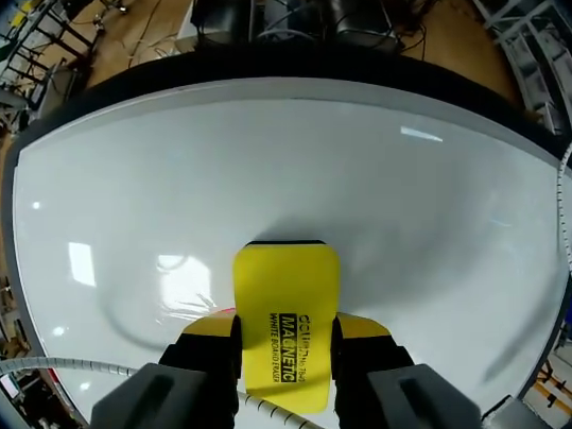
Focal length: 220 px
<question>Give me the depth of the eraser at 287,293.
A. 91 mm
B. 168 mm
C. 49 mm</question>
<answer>A</answer>
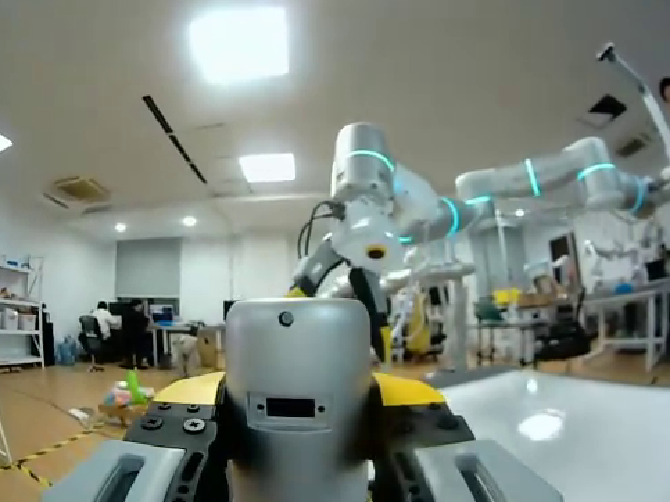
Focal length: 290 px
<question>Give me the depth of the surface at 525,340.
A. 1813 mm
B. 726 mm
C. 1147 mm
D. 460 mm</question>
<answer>A</answer>
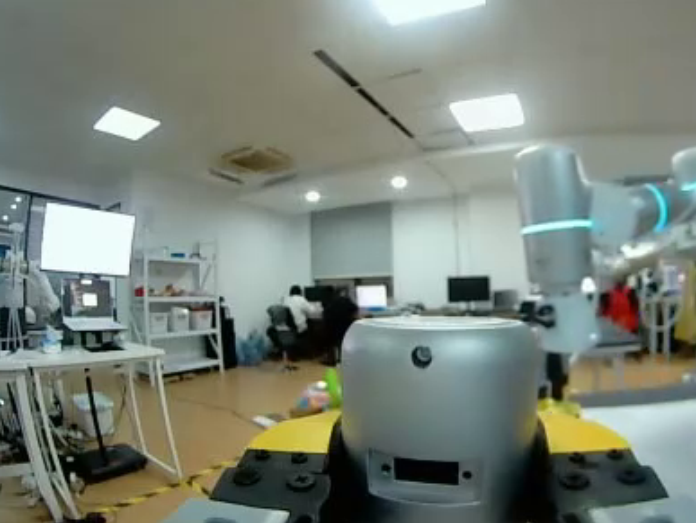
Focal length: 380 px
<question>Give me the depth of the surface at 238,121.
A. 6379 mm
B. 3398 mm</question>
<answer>B</answer>
